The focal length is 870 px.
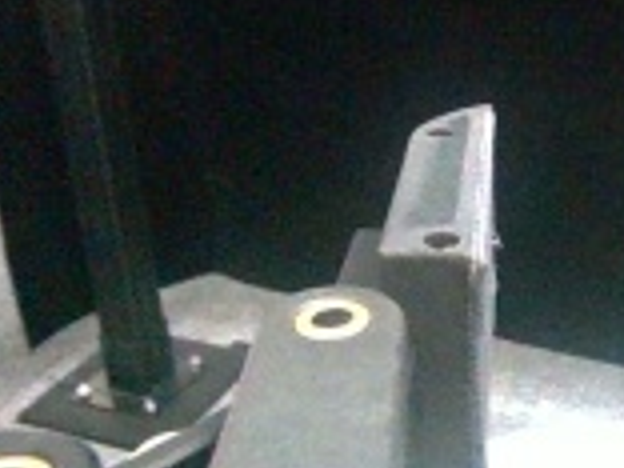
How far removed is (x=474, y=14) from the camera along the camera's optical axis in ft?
3.918

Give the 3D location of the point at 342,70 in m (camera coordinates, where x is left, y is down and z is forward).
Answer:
(-0.049, -0.254, 1.351)

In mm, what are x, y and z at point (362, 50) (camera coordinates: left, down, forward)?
(-78, -279, 1316)

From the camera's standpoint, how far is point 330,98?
1.387 meters

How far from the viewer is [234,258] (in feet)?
5.447

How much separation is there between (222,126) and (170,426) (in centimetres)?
52.4

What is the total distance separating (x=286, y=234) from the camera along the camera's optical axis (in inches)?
62.08

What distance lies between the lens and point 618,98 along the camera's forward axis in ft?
3.729

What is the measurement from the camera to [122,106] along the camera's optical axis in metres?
1.445

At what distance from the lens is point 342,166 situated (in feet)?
4.726

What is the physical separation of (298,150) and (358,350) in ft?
4.623

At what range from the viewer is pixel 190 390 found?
1670mm

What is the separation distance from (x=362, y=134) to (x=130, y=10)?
421 mm

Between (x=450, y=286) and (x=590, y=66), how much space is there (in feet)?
3.767

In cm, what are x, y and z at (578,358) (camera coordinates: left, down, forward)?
(-42.4, 20.1, 135.7)

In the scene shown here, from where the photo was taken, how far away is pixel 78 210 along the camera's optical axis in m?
1.517
